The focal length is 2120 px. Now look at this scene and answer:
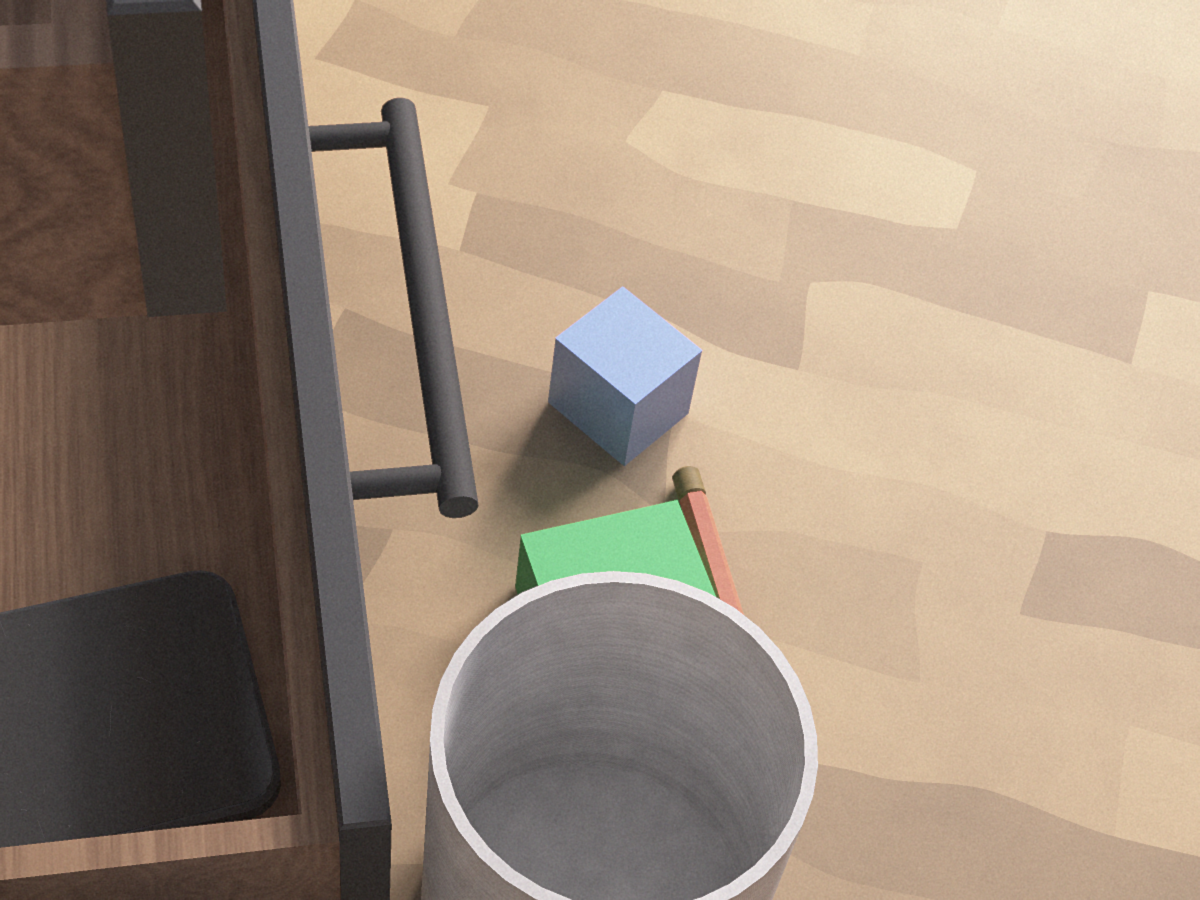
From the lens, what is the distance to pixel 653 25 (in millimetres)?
764

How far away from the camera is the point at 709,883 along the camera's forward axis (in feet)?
1.88

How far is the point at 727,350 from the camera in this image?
683 mm

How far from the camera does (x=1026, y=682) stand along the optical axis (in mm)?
622

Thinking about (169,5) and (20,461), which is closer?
(169,5)

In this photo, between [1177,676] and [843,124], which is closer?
[1177,676]

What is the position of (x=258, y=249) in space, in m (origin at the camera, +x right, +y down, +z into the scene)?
(-0.096, -0.056, 0.596)

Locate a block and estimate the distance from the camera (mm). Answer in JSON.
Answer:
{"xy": [623, 375], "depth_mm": 632}

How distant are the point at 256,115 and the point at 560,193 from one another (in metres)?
0.13

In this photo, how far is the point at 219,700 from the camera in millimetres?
563

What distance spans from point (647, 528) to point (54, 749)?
0.17m

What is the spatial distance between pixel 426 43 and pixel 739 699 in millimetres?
316

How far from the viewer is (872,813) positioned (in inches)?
23.37

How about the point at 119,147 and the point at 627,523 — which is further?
the point at 627,523

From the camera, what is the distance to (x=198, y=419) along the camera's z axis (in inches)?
24.55

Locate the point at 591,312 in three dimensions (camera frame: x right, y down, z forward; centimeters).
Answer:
(-0.3, -4.2, 64.4)

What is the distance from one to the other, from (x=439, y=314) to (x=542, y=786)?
0.449ft

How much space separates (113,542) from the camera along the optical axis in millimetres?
597
